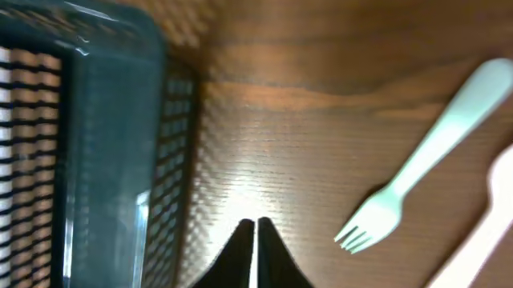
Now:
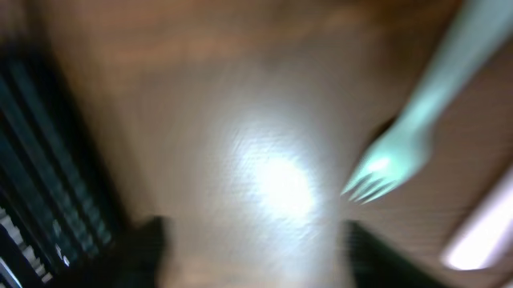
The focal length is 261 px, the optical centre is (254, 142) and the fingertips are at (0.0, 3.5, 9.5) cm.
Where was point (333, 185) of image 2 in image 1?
[328, 233]
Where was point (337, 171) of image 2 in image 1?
[334, 220]
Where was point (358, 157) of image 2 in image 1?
[353, 211]
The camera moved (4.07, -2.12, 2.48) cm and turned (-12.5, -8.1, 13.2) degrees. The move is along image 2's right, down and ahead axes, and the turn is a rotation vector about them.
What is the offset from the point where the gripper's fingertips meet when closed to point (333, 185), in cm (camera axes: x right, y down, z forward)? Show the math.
In image 1: (328, 233)
Lens distortion: small
Without the rotation = (328, 233) rotated by (12.5, 8.1, -13.2) degrees = (378, 153)
Disparity in x = 378 - 333 = 45 px
Pixels from centre = 378 - 254 = 124 px
Depth = (focal length * move right - pixels from centre * move ahead) / disparity = (261 * 4.07 - 124 * 2.48) / 45 = (1062.27 - 307.52) / 45 = 754.75 / 45 = 16.8 cm
Right of the camera = (x - centre x) * depth / focal length = (333 - 254) * 16.8 / 261 = 5.1 cm
Down from the camera = (y - centre y) * depth / focal length = (185 - 142) * 16.8 / 261 = 2.8 cm
From the fingertips = (right, down, depth) - fingertips = (5.1, 2.8, 16.8) - (0.0, 3.5, 9.5) = (5.1, -0.7, 7.3) cm
If I closed now, would that point be between the fingertips? no
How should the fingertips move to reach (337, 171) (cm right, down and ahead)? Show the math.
In image 1: (334, 220)
Lens distortion: small
Without the rotation = (334, 220) rotated by (12.5, 8.1, -13.2) degrees = (383, 139)
Disparity in x = 383 - 337 = 46 px
Pixels from centre = 383 - 254 = 129 px
Depth = (focal length * move right - pixels from centre * move ahead) / disparity = (261 * 4.07 - 129 * 2.48) / 46 = (1062.27 - 319.92) / 46 = 742.35 / 46 = 16.1 cm
Right of the camera = (x - centre x) * depth / focal length = (337 - 254) * 16.1 / 261 = 5.1 cm
Down from the camera = (y - centre y) * depth / focal length = (171 - 142) * 16.1 / 261 = 1.8 cm
From the fingertips = (right, down, depth) - fingertips = (5.1, 1.8, 16.1) - (0.0, 3.5, 9.5) = (5.1, -1.7, 6.6) cm
If I closed now, would that point be between the fingertips? no
